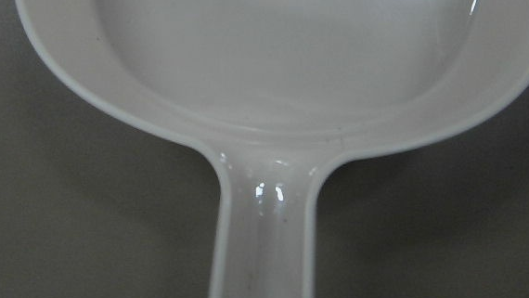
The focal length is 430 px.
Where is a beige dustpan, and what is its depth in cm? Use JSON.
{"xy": [296, 32], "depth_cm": 20.9}
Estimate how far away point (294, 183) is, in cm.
17.8
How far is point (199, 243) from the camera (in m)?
0.195
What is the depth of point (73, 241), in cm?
19.6
